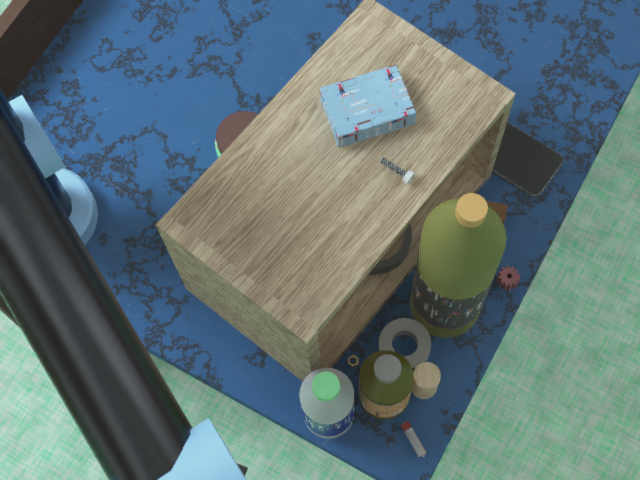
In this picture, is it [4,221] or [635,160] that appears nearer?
[4,221]

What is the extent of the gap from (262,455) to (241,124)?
903mm

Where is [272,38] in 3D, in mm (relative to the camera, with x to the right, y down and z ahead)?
(-67, -283, 1426)

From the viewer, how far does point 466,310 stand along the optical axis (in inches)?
45.77

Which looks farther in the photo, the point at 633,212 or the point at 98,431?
the point at 633,212

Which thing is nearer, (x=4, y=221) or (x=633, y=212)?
(x=4, y=221)

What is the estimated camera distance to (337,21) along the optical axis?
143.3 centimetres

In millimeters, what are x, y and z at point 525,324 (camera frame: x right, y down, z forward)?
(414, 170, 2047)

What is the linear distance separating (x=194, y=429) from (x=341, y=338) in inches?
19.64

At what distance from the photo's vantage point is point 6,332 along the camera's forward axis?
2073 mm

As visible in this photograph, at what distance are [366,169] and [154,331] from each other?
363 millimetres

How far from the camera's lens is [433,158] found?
111.2 centimetres

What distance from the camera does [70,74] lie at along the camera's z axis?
4.642 feet

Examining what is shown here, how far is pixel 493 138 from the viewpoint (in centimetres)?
121.6

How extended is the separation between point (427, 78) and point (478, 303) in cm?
26.2

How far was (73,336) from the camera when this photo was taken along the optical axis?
29.16 inches

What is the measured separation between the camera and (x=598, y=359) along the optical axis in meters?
2.02

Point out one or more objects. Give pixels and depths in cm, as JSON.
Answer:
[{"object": "bolt", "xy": [398, 170], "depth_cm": 109.6}, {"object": "bottle", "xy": [456, 264], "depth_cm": 103.7}]
